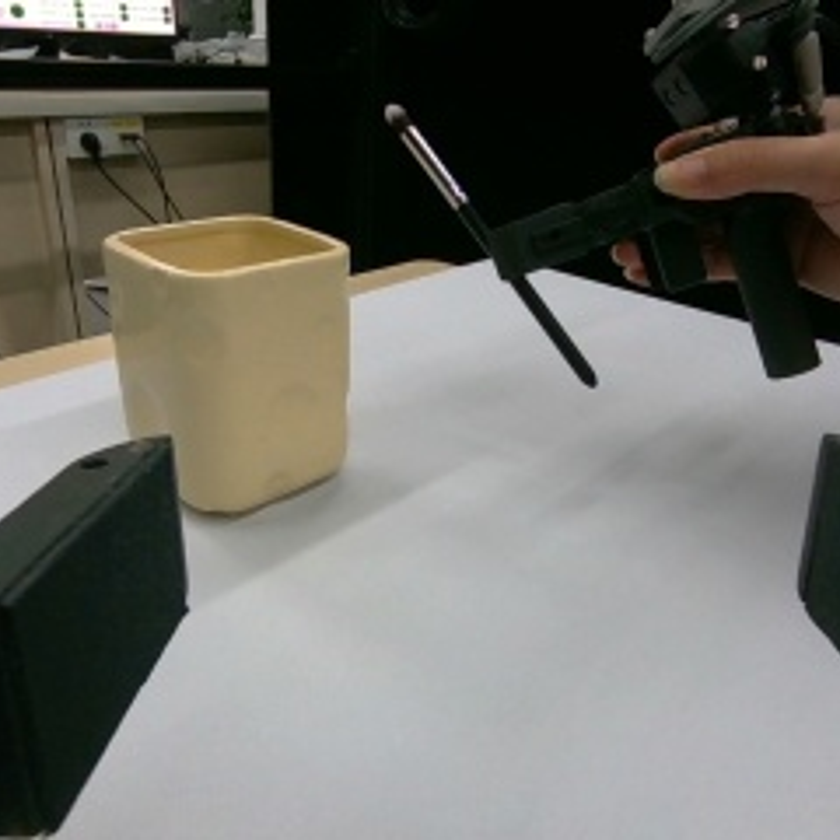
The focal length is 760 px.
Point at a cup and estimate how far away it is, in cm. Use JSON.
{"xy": [229, 306], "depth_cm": 28.2}
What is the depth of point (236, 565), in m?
0.302
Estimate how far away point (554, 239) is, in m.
0.327
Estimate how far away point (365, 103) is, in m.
1.457
